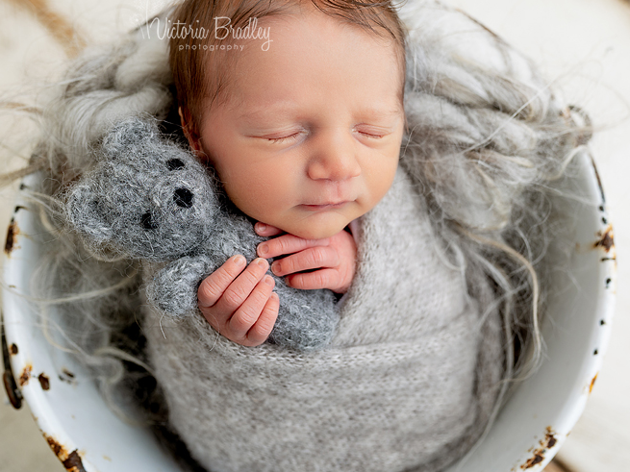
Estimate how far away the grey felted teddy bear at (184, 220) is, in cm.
44.0
